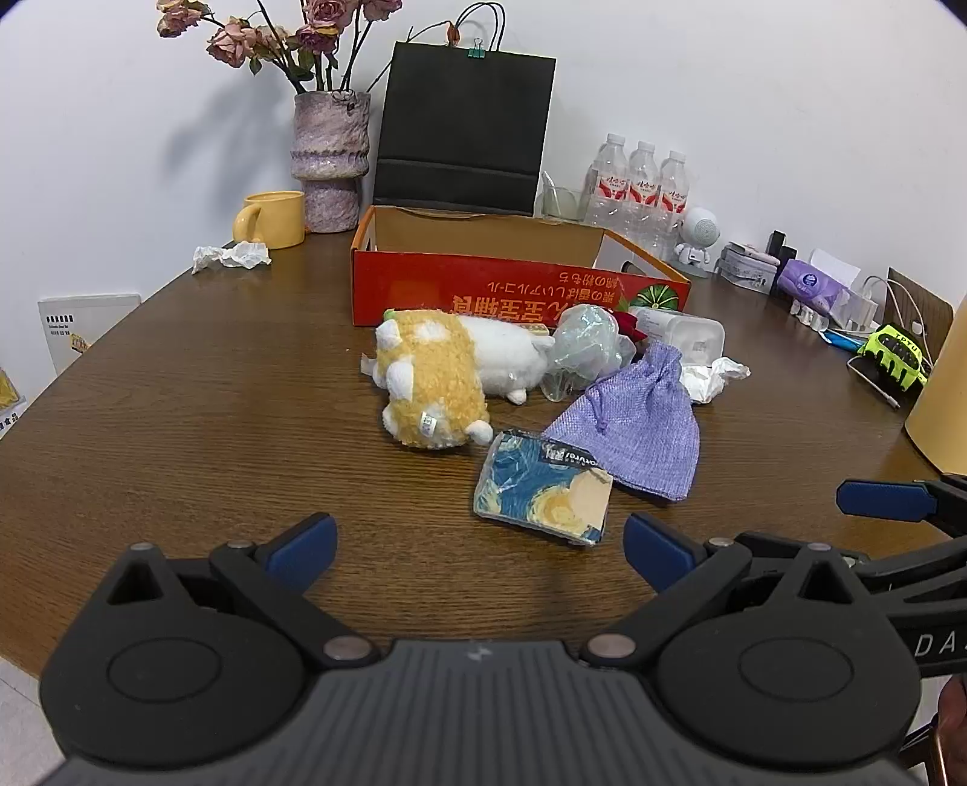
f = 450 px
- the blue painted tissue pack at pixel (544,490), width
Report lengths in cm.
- 6.7 cm
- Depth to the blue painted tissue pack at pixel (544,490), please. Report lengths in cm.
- 22.0 cm
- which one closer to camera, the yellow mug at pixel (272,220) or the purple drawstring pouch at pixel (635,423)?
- the purple drawstring pouch
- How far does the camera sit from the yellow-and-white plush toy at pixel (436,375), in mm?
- 237 mm
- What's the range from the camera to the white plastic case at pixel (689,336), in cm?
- 34.9 cm
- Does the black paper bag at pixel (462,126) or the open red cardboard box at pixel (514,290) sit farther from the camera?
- the black paper bag
